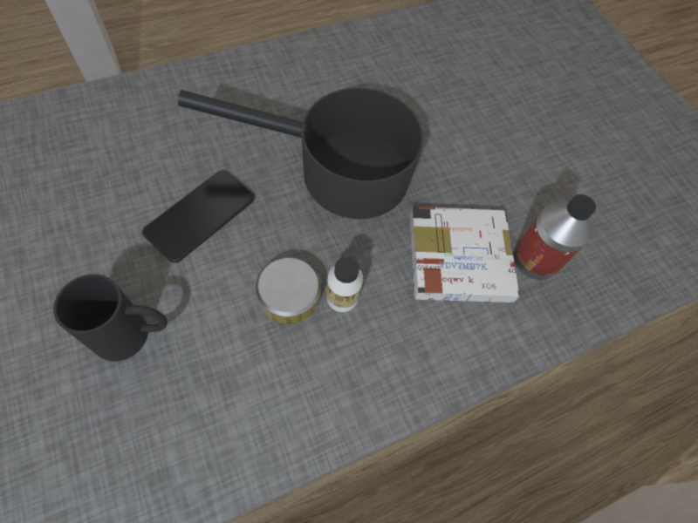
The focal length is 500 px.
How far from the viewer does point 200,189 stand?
738 millimetres

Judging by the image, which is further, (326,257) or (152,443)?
(326,257)

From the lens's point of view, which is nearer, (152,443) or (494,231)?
(152,443)

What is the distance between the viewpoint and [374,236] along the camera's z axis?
28.88 inches

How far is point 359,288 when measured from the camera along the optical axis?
2.068 ft

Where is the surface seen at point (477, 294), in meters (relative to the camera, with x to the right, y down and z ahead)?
(0.173, 0.044, 0.676)

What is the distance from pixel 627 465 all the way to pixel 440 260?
1.157m

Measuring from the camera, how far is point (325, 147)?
796 mm

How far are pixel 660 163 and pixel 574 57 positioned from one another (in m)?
0.260

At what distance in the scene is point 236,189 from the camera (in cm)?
74.3

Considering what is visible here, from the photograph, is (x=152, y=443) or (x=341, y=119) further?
(x=341, y=119)

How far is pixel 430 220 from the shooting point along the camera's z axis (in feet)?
2.376

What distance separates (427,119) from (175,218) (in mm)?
436

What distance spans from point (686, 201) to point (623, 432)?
36.94 inches

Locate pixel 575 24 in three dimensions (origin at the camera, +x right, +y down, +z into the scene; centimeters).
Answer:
(44.4, -46.5, 98.7)

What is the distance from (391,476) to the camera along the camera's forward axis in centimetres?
137.6

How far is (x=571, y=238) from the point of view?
628 millimetres

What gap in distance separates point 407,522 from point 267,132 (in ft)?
3.525

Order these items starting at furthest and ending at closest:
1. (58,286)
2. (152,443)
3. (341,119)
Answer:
(341,119), (58,286), (152,443)

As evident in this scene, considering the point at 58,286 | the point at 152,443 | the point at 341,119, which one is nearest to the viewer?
the point at 152,443

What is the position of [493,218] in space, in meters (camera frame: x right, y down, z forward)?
(0.211, -0.063, 0.734)

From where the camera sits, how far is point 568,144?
2.767ft

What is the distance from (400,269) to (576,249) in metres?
0.229
